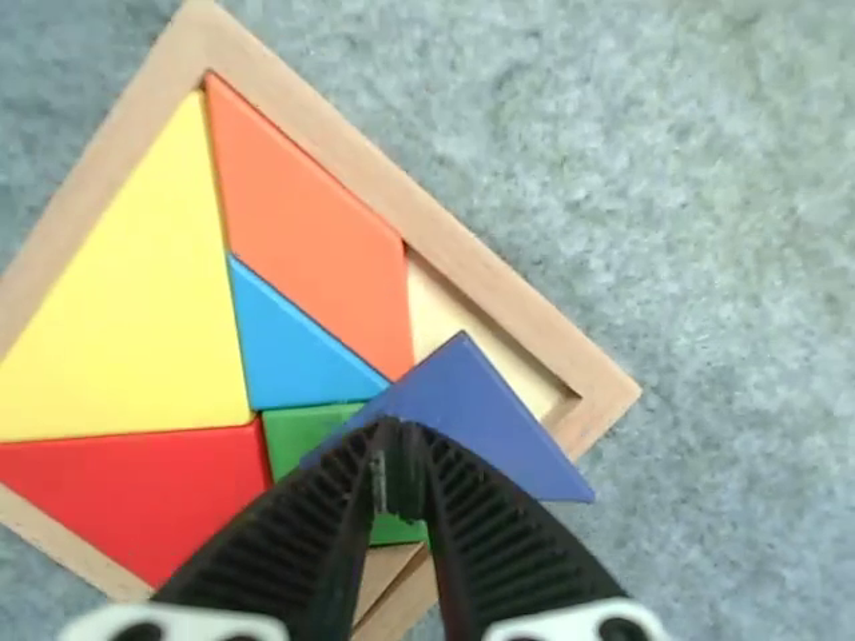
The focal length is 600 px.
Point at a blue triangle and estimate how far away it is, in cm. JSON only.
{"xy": [298, 366], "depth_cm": 13.0}
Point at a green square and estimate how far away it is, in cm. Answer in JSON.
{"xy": [295, 430], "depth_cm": 13.3}
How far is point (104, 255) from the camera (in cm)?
12.4
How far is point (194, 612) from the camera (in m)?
0.073
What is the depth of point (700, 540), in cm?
15.2
